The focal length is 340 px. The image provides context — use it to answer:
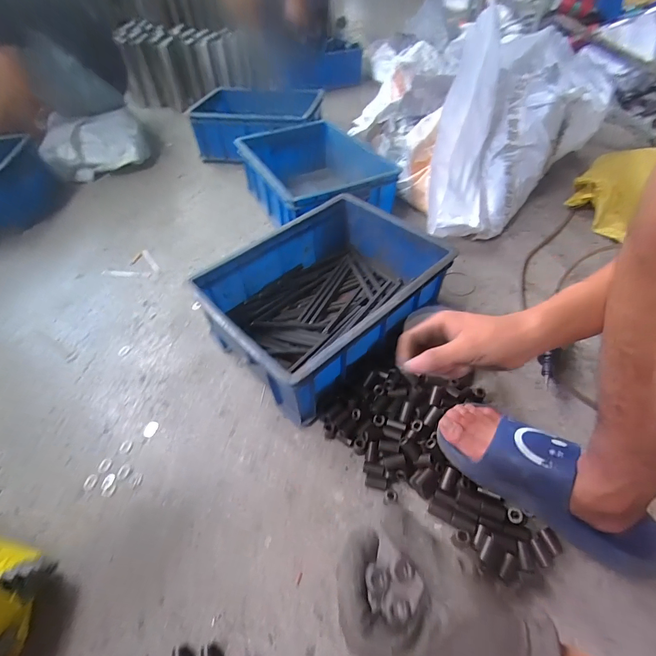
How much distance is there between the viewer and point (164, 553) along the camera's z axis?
1.503ft

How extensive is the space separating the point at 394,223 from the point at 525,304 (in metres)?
0.33

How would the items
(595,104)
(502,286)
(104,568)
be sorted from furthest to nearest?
(595,104), (502,286), (104,568)

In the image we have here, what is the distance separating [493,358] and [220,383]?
0.46 metres

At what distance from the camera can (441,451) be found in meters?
0.49

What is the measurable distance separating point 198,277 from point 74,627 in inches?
19.21

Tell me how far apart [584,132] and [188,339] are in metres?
1.26

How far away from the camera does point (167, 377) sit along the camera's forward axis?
2.090 feet

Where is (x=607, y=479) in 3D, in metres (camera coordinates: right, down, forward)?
(0.300, 0.163, 0.370)

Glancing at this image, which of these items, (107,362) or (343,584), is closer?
(343,584)

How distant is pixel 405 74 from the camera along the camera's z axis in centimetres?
106.1

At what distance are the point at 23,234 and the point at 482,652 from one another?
4.310 ft

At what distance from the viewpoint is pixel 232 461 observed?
0.53m

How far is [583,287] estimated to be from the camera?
0.36m

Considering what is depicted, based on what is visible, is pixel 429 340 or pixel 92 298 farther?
pixel 92 298

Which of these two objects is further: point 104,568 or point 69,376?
point 69,376

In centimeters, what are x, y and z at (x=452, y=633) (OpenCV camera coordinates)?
(8.1, 19.8, 22.3)

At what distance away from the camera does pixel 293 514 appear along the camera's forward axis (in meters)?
0.48

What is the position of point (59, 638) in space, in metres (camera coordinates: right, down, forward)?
(-0.315, 0.364, 0.404)

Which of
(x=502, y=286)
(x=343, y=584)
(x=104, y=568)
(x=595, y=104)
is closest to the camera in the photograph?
(x=343, y=584)

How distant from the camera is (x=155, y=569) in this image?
1.466 ft

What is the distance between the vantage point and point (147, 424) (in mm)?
571

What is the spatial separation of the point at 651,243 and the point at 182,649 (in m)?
0.57
